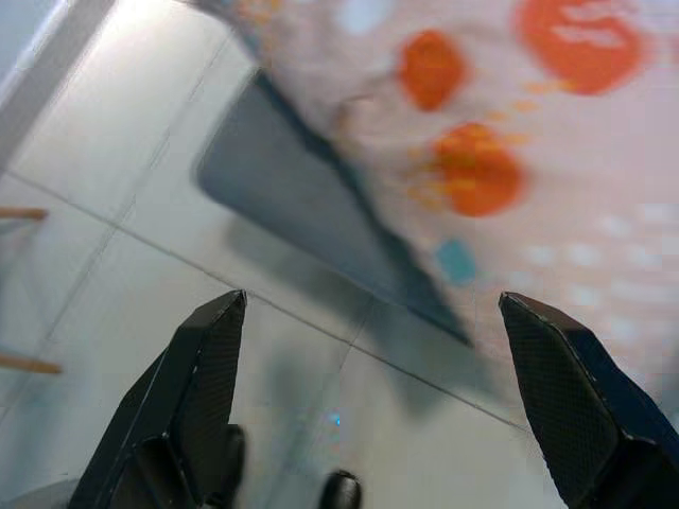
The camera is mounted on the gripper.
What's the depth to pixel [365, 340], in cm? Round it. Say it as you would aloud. eighty-three centimetres
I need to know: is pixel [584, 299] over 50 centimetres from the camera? no
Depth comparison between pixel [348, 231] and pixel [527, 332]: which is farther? pixel [348, 231]
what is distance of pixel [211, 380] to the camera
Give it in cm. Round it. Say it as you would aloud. nine centimetres
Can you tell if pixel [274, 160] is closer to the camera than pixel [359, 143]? no
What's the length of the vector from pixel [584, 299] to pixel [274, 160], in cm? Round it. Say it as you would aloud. thirty-five centimetres
